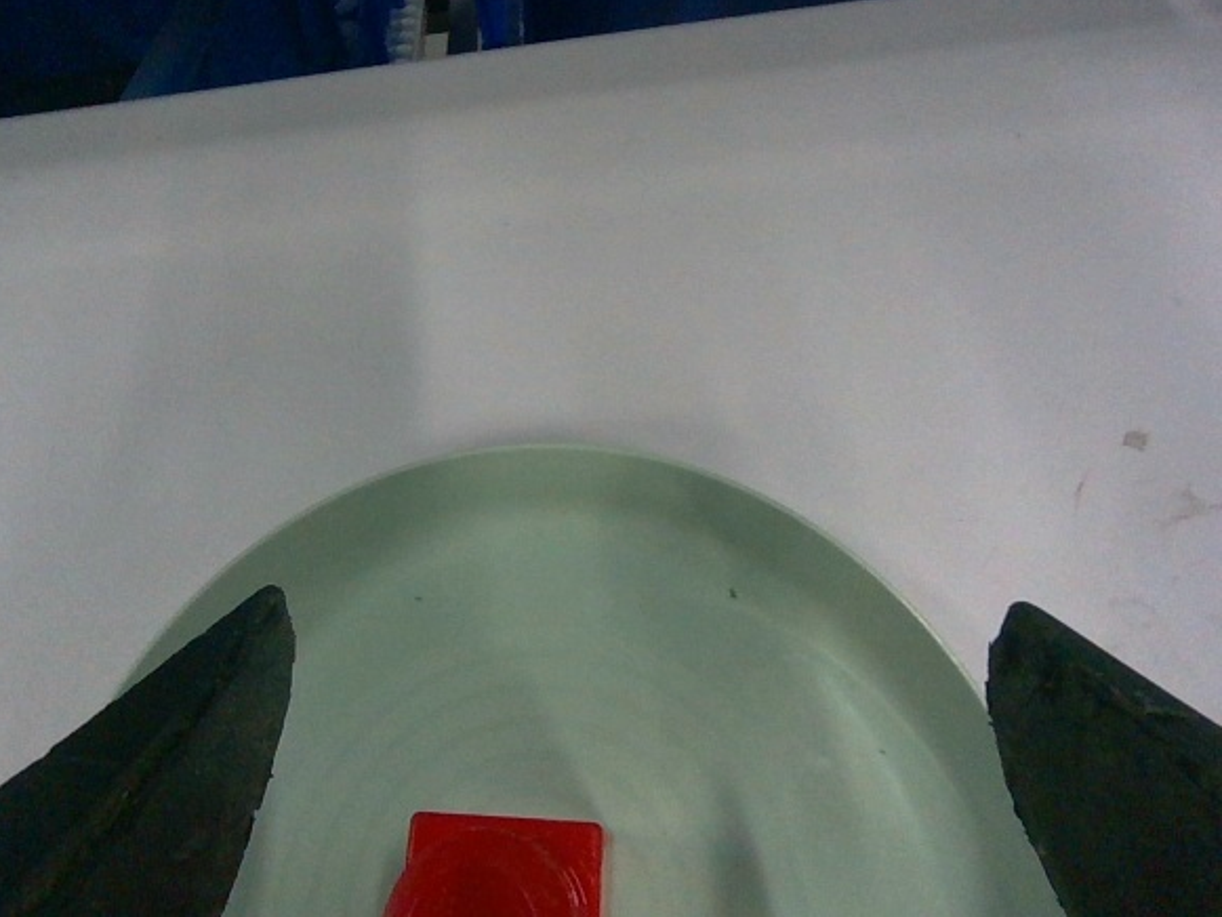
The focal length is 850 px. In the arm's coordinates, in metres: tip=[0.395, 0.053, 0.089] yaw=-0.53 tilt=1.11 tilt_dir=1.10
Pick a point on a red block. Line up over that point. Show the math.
Red block: pixel (501, 867)
Going straight down, the gripper lands at: (655, 763)
Offset right in the picture ≈ -0.021 m
Offset up in the picture ≈ -0.023 m
Picture right, in the arm's axes = (cos(yaw), sin(yaw)) = (cos(-0.53), sin(-0.53)) = (0.863, -0.506)
Picture up, in the arm's axes = (-sin(yaw), cos(yaw)) = (0.506, 0.863)
Move = offset right × picture right + offset up × picture up = -0.021 × (0.863, -0.506) + (-0.023) × (0.506, 0.863) = (-0.030, -0.009) m
Target = tip + move = (0.395, 0.053) + (-0.030, -0.009) = (0.365, 0.044) m
Length of the move = √((-0.030)² + (-0.009)²) = 0.031 m
Lined up to begin with (within 0.02 m)? 0.031 ≥ 0.02, so no
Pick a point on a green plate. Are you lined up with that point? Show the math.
Green plate: pixel (613, 583)
Going straight down, the gripper lands at: (655, 763)
Offset right in the picture ≈ -0.007 m
Offset up in the picture ≈ 0.036 m
Picture right, in the arm's axes = (cos(yaw), sin(yaw)) = (cos(-0.53), sin(-0.53)) = (0.863, -0.506)
Picture up, in the arm's axes = (-sin(yaw), cos(yaw)) = (0.506, 0.863)
Move = offset right × picture right + offset up × picture up = -0.007 × (0.863, -0.506) + 0.036 × (0.506, 0.863) = (0.012, 0.035) m
Target = tip + move = (0.395, 0.053) + (0.012, 0.035) = (0.407, 0.088) m
Length of the move = √(0.012² + 0.035²) = 0.037 m
Lined up (within 0.02 m)? 0.037 ≥ 0.02, so no
